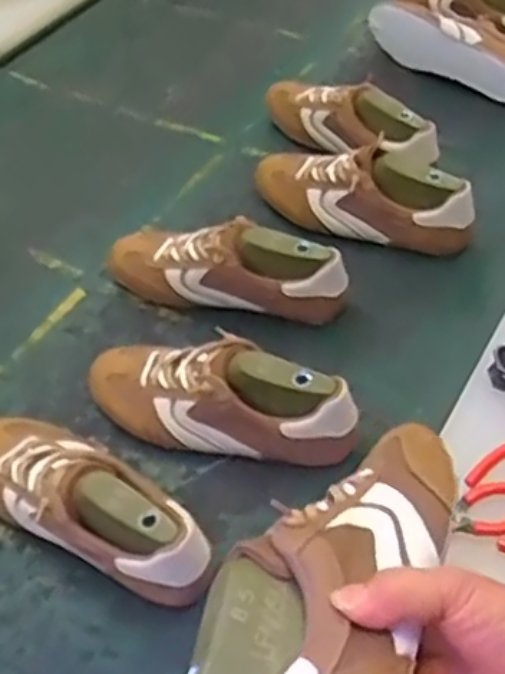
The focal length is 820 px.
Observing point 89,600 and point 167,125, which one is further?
point 167,125

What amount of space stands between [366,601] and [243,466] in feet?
1.286

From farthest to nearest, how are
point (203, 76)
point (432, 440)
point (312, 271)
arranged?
point (203, 76) > point (312, 271) > point (432, 440)

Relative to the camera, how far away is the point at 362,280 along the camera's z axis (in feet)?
2.886

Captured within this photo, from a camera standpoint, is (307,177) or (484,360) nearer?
(484,360)

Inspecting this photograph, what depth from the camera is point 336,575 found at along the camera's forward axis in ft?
1.301

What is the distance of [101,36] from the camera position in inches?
52.76

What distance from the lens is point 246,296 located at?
850 millimetres

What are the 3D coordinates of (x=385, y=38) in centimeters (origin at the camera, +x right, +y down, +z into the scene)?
(19.3, -43.5, 114.7)

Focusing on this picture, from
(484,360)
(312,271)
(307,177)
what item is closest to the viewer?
(484,360)

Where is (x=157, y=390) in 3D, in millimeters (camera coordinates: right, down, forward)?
(-86, 48, 767)

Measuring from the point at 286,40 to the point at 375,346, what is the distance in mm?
589

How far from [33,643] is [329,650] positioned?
1.278 feet

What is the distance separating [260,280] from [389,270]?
0.157 m

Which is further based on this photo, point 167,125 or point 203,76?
point 203,76

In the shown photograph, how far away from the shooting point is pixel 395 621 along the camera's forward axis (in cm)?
38.1

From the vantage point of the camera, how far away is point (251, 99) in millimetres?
1144

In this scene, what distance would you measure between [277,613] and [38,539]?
1.284ft

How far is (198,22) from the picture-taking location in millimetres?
1364

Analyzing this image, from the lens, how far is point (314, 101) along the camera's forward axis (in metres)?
1.010

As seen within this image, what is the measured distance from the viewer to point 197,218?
0.991 metres

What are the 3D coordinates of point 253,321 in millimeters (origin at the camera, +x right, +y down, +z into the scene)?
(2, -17, 884)

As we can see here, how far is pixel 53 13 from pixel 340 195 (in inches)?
28.02
